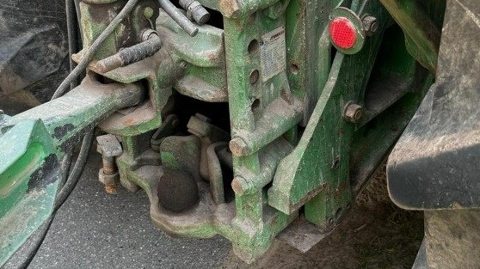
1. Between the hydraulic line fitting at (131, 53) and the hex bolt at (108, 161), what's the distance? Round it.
0.4 meters.
